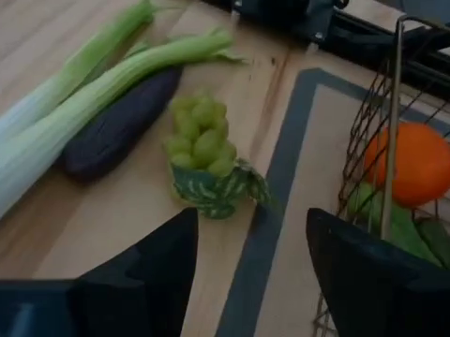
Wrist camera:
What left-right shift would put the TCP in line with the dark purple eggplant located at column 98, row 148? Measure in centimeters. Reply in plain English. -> The side offset from the fingertips to the dark purple eggplant works out to 11.0 centimetres to the left.
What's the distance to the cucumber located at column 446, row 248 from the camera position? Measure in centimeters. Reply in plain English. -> The photo places the cucumber located at column 446, row 248 at a depth of 24.9 centimetres.
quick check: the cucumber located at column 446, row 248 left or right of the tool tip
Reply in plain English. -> Horizontally, the cucumber located at column 446, row 248 is offset from the gripper to the right.
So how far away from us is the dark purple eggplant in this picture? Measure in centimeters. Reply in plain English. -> Looking through the camera, the dark purple eggplant is about 23.2 centimetres away.
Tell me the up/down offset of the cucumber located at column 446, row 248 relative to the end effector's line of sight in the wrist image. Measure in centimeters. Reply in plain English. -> From the hand camera's perspective, the cucumber located at column 446, row 248 is offset from the gripper centerline by 9.0 centimetres down.
